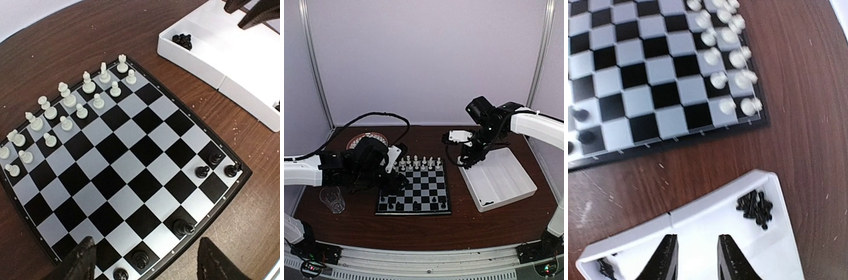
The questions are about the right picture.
How far off is the tray at pixel (706, 207) from the hand's fingertips? [cm] Leave out the unit.
12.2

